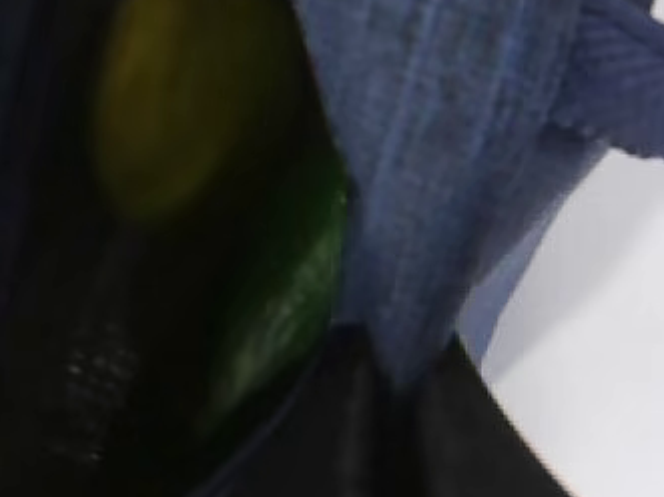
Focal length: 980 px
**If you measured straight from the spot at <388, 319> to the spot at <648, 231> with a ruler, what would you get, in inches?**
8.9 in

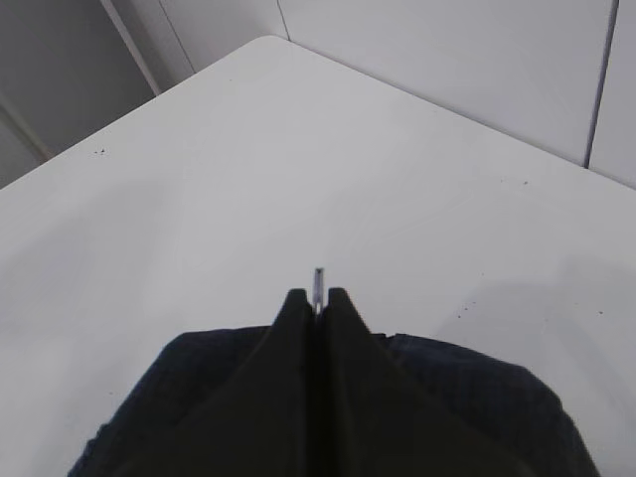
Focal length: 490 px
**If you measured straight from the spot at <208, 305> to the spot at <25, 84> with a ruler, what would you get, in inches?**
41.7 in

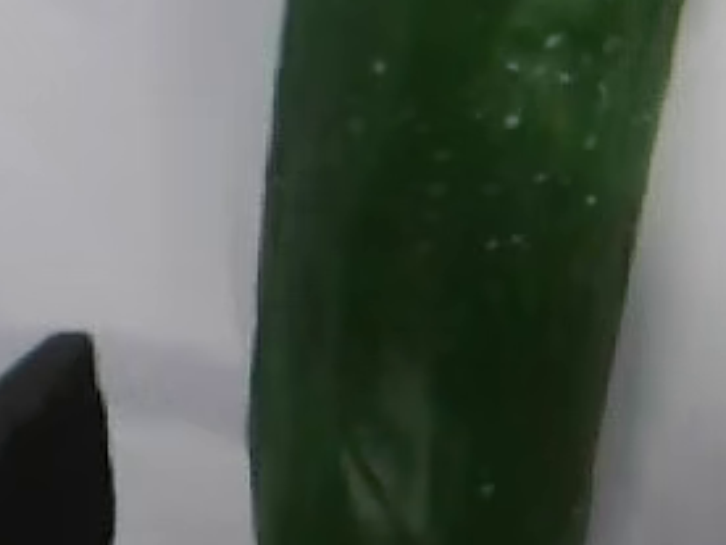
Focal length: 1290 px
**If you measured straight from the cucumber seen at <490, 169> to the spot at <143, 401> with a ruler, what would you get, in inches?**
3.5 in

